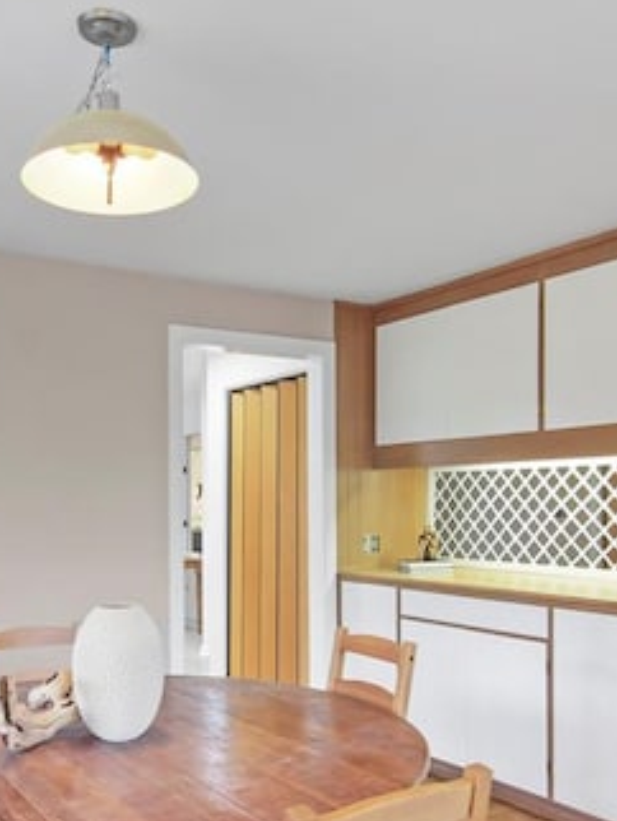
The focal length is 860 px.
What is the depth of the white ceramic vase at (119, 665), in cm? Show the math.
Edges: (119, 604), (119, 743)
Real size ≈ 29.0 cm
Size in pixels = 743 - 604 = 139 px
Depth = focal length * real size / size in pixels = 860 * 29.0 / 139 = 179.4 cm
